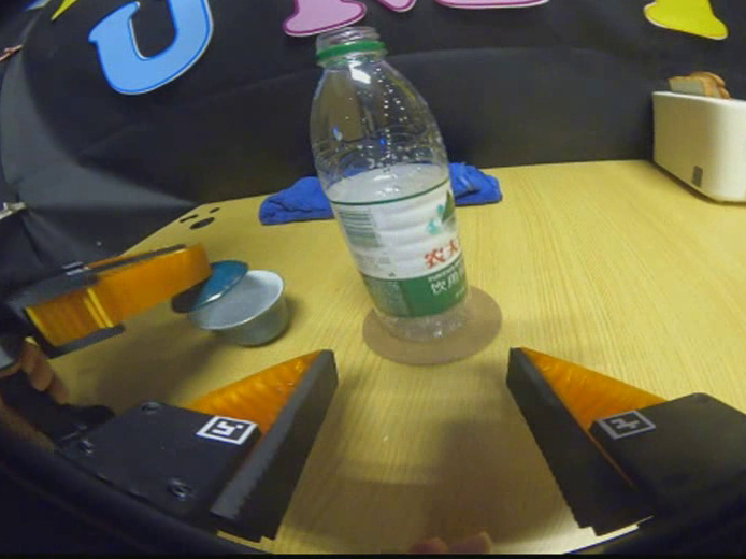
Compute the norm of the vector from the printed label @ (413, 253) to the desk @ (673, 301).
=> 21.8 cm
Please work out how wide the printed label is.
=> 6.1 cm
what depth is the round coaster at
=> 23.5 cm
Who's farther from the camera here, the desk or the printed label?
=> the desk
